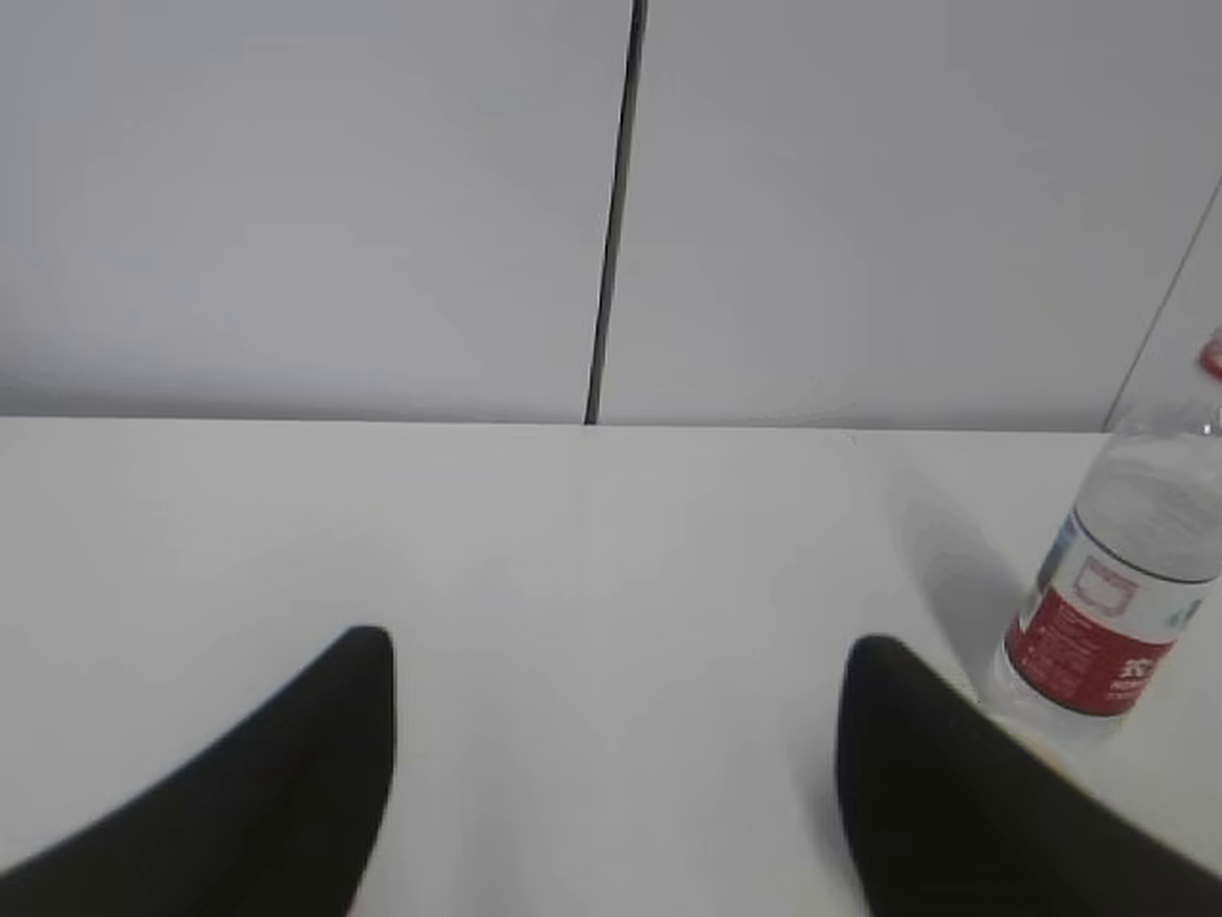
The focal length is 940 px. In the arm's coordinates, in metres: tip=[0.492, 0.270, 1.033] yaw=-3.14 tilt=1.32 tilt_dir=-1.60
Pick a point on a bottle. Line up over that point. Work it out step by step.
Bottle: pixel (1127, 574)
Spot straight below the gripper: below the image
Offset right in the image ≈ 0.229 m
Offset up in the image ≈ 0.206 m
Image right, in the arm's axes = (cos(yaw), sin(yaw)) = (cos(-3.14), sin(-3.14)) = (-1.000, -0.002)
Image up, in the arm's axes = (-sin(yaw), cos(yaw)) = (0.002, -1.000)
Move = offset right × image right + offset up × image up = 0.229 × (-1.000, -0.002) + 0.206 × (0.002, -1.000) = (-0.229, -0.206) m
New position = tip + move = (0.492, 0.270) + (-0.229, -0.206) = (0.263, 0.064) m
Length of the move = √((-0.229)² + (-0.206)²) = 0.308 m
Lined up to begin with (within 0.02 m)? 0.308 ≥ 0.02, so no
